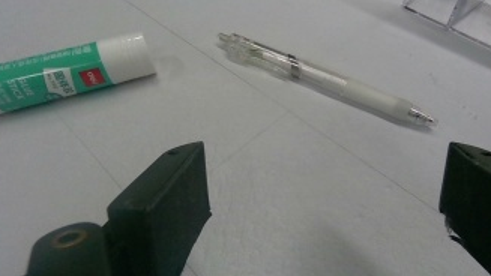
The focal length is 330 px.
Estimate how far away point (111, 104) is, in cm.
18.9
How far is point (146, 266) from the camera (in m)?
0.065
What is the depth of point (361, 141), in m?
0.176
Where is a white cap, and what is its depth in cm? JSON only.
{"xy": [128, 65], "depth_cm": 18.6}
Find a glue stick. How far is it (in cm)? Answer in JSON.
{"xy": [32, 80], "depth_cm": 17.0}
